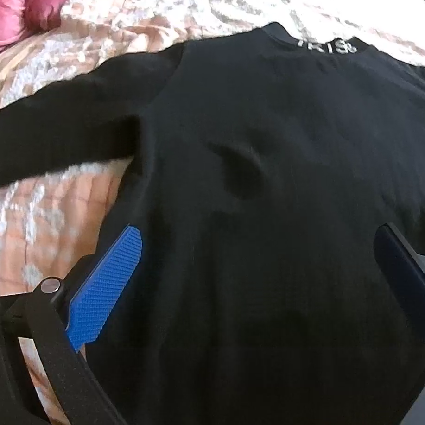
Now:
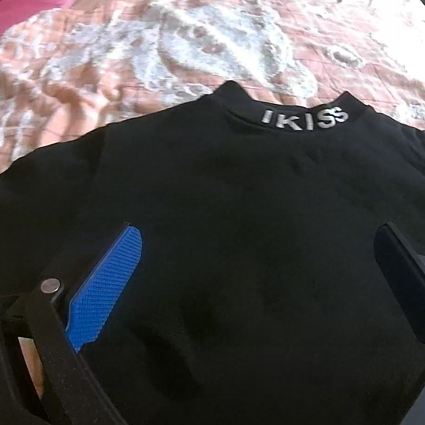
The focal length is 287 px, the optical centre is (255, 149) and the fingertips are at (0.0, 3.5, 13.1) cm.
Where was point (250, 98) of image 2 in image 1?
[287, 33]
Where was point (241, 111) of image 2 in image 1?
[282, 38]
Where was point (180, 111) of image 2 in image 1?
[238, 36]
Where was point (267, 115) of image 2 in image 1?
[301, 42]
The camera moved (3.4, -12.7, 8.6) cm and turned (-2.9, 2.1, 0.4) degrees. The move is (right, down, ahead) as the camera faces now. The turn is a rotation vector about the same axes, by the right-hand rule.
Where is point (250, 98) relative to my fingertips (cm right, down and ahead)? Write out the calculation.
In image 1: (287, 33)
Lens distortion: too large to triangulate
Depth by eye ≈ 27.1 cm
Right of the camera = (x - centre x) · depth / focal length = (250 - 255) · 27.1 / 287 = -0.5 cm
Down from the camera = (y - centre y) · depth / focal length = (98 - 149) · 27.1 / 287 = -4.8 cm
From the fingertips = (right, down, depth) - fingertips = (-0.5, -4.8, 27.1) - (0.0, 3.5, 13.1) = (-0.5, -8.3, 14.0) cm
Would the fingertips close on that exact spot? no
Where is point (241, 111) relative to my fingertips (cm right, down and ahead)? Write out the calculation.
In image 1: (282, 38)
Lens distortion: too large to triangulate
Depth by eye ≈ 26.0 cm
Right of the camera = (x - centre x) · depth / focal length = (241 - 255) · 26.0 / 287 = -1.3 cm
Down from the camera = (y - centre y) · depth / focal length = (111 - 149) · 26.0 / 287 = -3.4 cm
From the fingertips = (right, down, depth) - fingertips = (-1.3, -3.4, 26.0) - (0.0, 3.5, 13.1) = (-1.3, -6.9, 12.9) cm
Would the fingertips close on that exact spot? no
